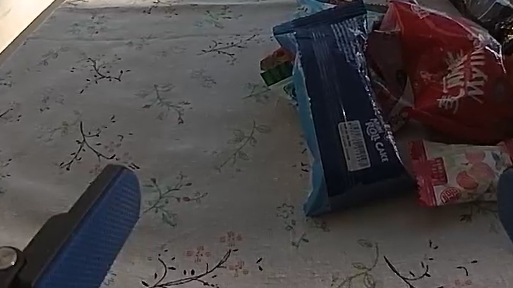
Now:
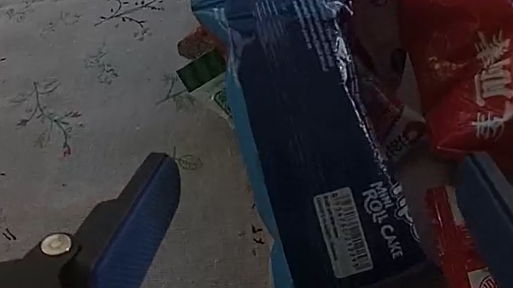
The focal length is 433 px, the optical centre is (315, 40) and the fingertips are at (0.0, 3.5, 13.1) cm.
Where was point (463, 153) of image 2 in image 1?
[430, 115]
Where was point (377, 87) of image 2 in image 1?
[384, 86]
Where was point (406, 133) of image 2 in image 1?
[401, 113]
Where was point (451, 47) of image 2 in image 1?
[432, 64]
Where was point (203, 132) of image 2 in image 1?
[273, 113]
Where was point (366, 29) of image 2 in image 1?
[379, 55]
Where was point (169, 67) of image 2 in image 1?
[252, 78]
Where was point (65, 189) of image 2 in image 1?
[178, 141]
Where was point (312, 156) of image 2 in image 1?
[339, 110]
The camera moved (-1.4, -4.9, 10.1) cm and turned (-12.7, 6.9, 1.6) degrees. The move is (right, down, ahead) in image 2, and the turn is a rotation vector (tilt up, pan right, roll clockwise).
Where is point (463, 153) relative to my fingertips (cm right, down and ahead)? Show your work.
Match in image 1: (430, 115)
Lens distortion: significant, but it mostly cancels in the depth
With the camera's turn undone = (430, 115) rotated by (12.7, -6.9, -1.6) degrees = (375, 15)
Parallax in y = 15 − 153 = -138 px
Pixels from centre = 15 − 40 = -25 px
Depth = (focal length × move down − pixels from centre × move ahead) / parallax = (433 × (-4.9) − (-25) × 10.1) / (-138) = (-2121.7 − (-252.5)) / (-138) = -1869.2 / (-138) = 13.5 cm
Right of the camera ≈ 5.0 cm
Down from the camera ≈ 3.8 cm
From the fingertips = (right, down, depth) − fingertips = (5.0, 3.8, 13.5) − (0.0, 3.5, 13.1) = (5.0, 0.3, 0.4) cm
Would the fingertips close on that exact spot? maybe
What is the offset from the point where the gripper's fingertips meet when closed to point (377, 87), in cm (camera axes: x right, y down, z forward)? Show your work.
Match in image 1: (384, 86)
Lens distortion: small
With the camera's turn undone = (384, 86) rotated by (12.7, -6.9, -1.6) degrees = (331, -12)
Parallax in y = -12 − 87 = -99 px
Pixels from centre = -12 − 40 = -52 px
Depth = (focal length × move down − pixels from centre × move ahead) / parallax = (433 × (-4.9) − (-52) × 10.1) / (-99) = (-2121.7 − (-525.2)) / (-99) = -1596.5 / (-99) = 16.1 cm
Right of the camera = (x − centre x) × depth / focal length = (377 − 315) × 16.1 / 433 = 2.3 cm
Down from the camera = (y − centre y) × depth / focal length = (87 − 40) × 16.1 / 433 = 1.7 cm
From the fingertips = (right, down, depth) − fingertips = (2.3, 1.7, 16.1) − (0.0, 3.5, 13.1) = (2.3, -1.8, 3.0) cm
Would the fingertips close on that exact spot? no
